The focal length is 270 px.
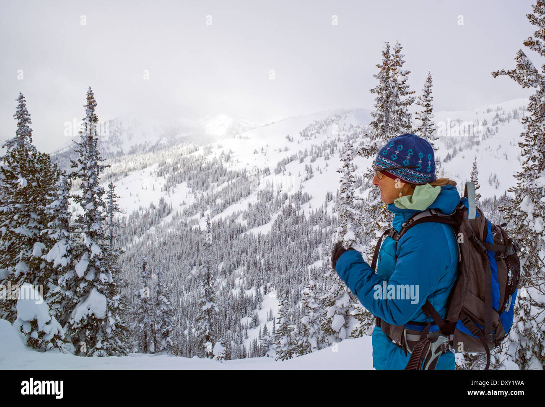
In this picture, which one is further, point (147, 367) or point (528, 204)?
point (528, 204)

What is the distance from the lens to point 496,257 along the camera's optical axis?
201 centimetres

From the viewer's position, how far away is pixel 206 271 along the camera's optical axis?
2630 cm

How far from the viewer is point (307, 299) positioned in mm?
21484

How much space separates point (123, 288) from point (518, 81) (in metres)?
23.3

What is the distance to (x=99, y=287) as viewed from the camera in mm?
13586

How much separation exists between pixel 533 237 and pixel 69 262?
18.6m

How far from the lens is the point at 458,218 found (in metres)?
2.01

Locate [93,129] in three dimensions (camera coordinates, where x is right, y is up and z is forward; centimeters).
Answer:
(-916, 380, 1380)

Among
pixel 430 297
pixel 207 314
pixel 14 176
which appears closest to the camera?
pixel 430 297

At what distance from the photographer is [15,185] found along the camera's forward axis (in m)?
12.8

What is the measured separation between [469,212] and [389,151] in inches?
29.6

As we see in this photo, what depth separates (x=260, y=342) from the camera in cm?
6662

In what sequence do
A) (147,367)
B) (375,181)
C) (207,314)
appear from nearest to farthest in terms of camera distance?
1. (375,181)
2. (147,367)
3. (207,314)

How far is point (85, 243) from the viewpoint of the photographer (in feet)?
44.0

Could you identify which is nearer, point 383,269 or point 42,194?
point 383,269

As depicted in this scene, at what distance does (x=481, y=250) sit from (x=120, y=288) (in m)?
19.9

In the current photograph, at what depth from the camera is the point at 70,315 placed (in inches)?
544

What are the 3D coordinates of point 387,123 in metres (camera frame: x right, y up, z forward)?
(5.45, 3.80, 12.78)

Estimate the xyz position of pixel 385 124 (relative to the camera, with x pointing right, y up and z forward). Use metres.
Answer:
(5.32, 3.76, 12.77)

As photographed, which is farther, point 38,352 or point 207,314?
point 207,314

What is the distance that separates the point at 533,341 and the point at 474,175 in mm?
14913
